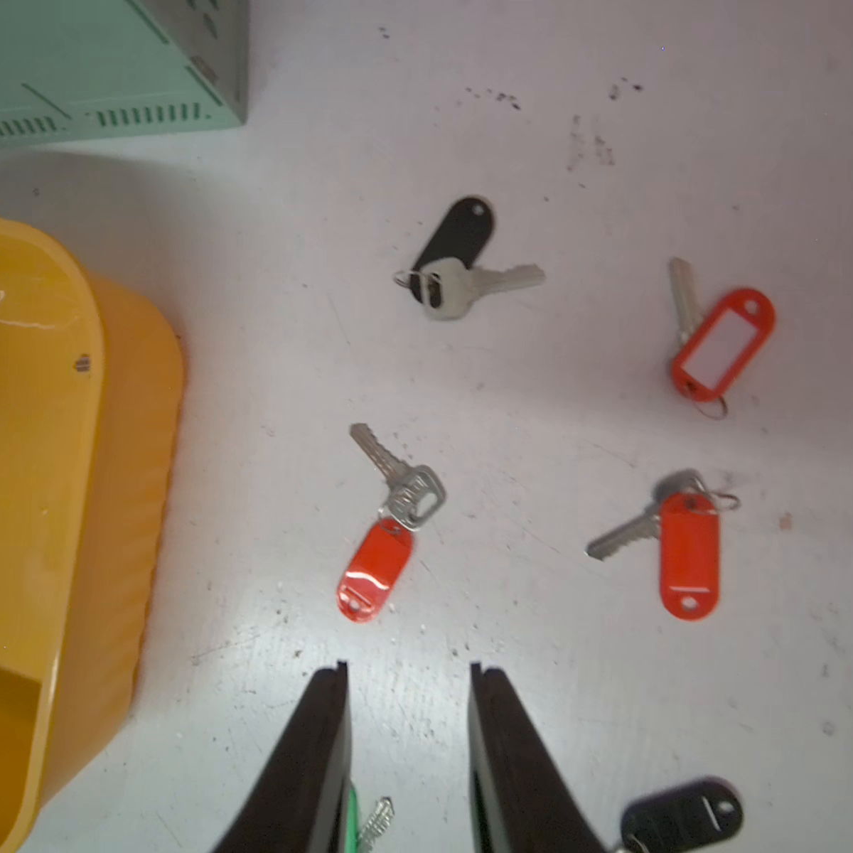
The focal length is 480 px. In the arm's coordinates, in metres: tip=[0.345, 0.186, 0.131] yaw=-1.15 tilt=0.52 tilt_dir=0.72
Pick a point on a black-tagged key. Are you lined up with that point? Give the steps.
Black-tagged key: at (694, 815)
Going straight down, the gripper lands at: (467, 555)
Error right in the picture ≈ 0.095 m
Error up in the picture ≈ -0.096 m
Picture right, in the arm's axes = (cos(yaw), sin(yaw)) = (cos(-1.15), sin(-1.15)) = (0.408, -0.913)
Picture up, in the arm's axes = (-sin(yaw), cos(yaw)) = (0.913, 0.408)
Move = error right * picture right + error up * picture up = 0.095 * (0.408, -0.913) + (-0.096) * (0.913, 0.408) = (-0.049, -0.126) m
Target = tip + move = (0.345, 0.186) + (-0.049, -0.126) = (0.296, 0.060) m
Length of the move = sqrt((-0.049)^2 + (-0.126)^2) = 0.135 m
Lined up (within 0.02 m)? 0.135 >= 0.02, so no
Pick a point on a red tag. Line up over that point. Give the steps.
Red tag: at (372, 573)
Going straight down, the gripper lands at: (467, 555)
Error right in the picture ≈ -0.043 m
Error up in the picture ≈ -0.009 m
Picture right, in the arm's axes = (cos(yaw), sin(yaw)) = (cos(-1.15), sin(-1.15)) = (0.408, -0.913)
Picture up, in the arm's axes = (-sin(yaw), cos(yaw)) = (0.913, 0.408)
Move = error right * picture right + error up * picture up = -0.043 * (0.408, -0.913) + (-0.009) * (0.913, 0.408) = (-0.026, 0.036) m
Target = tip + move = (0.345, 0.186) + (-0.026, 0.036) = (0.319, 0.222) m
Length of the move = sqrt((-0.026)^2 + 0.036^2) = 0.044 m
Lined up before moving (within 0.02 m)? 0.044 >= 0.02, so no
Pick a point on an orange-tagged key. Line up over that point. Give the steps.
Orange-tagged key: at (733, 333)
Going straight down, the gripper lands at: (467, 555)
Error right in the picture ≈ 0.108 m
Error up in the picture ≈ 0.090 m
Picture right, in the arm's axes = (cos(yaw), sin(yaw)) = (cos(-1.15), sin(-1.15)) = (0.408, -0.913)
Picture up, in the arm's axes = (-sin(yaw), cos(yaw)) = (0.913, 0.408)
Move = error right * picture right + error up * picture up = 0.108 * (0.408, -0.913) + 0.090 * (0.913, 0.408) = (0.126, -0.062) m
Target = tip + move = (0.345, 0.186) + (0.126, -0.062) = (0.471, 0.124) m
Length of the move = sqrt(0.126^2 + (-0.062)^2) = 0.140 m
Lined up before moving (within 0.02 m)? 0.140 >= 0.02, so no
